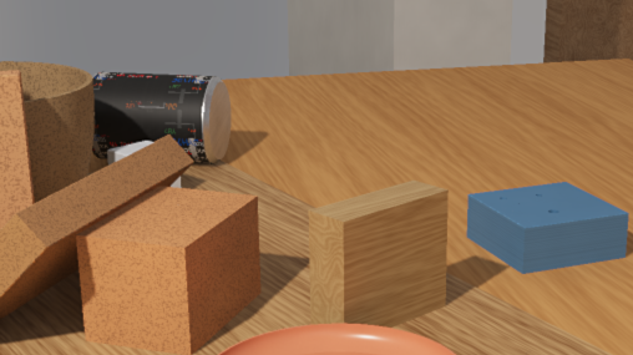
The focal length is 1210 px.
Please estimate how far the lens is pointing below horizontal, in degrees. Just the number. 16
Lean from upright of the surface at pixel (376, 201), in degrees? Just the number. 90
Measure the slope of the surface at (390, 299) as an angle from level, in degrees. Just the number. 90
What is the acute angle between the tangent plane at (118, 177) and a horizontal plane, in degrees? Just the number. 45
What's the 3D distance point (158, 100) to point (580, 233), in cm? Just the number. 38.9
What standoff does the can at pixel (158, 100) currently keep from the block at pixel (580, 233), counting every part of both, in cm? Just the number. 25.6
